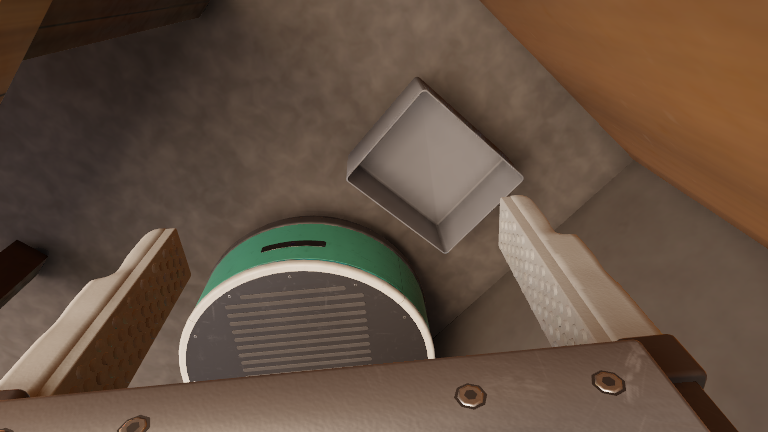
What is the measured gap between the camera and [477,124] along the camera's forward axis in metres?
1.09

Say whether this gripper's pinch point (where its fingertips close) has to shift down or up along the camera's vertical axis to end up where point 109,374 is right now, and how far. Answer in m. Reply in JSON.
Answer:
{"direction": "down", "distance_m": 0.031}

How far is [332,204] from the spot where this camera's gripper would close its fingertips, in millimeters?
1007

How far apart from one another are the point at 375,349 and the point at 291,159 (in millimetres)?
481

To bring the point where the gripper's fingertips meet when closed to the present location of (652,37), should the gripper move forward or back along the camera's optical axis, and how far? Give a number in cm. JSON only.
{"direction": "forward", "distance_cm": 24.0}

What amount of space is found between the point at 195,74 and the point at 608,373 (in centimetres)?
108.7

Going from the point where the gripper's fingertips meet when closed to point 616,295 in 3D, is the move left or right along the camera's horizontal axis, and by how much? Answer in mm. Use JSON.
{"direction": "right", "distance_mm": 68}

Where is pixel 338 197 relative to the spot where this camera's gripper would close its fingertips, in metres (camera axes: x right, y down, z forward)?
(-0.098, -0.053, 0.992)

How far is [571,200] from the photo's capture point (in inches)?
46.87

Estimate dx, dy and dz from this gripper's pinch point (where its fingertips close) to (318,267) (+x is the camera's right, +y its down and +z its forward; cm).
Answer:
(-11.6, 9.6, 76.5)

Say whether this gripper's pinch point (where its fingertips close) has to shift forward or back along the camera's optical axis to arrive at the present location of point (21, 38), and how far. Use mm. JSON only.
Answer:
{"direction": "forward", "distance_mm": 179}

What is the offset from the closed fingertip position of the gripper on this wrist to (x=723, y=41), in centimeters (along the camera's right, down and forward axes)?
(24.4, -12.5, 14.9)

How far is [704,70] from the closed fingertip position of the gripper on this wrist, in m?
0.37

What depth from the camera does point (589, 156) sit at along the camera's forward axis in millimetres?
1137

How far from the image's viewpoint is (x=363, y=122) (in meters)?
1.07

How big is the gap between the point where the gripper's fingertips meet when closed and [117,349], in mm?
75

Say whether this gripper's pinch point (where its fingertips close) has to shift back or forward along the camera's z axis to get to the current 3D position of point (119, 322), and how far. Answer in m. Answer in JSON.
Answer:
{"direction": "back", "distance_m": 0.045}

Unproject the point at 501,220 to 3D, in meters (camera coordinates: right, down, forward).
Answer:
(0.041, 0.002, 0.161)

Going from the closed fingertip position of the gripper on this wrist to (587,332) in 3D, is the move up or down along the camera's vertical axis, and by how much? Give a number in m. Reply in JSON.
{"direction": "down", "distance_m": 0.017}

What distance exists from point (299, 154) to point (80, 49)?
1.632 ft
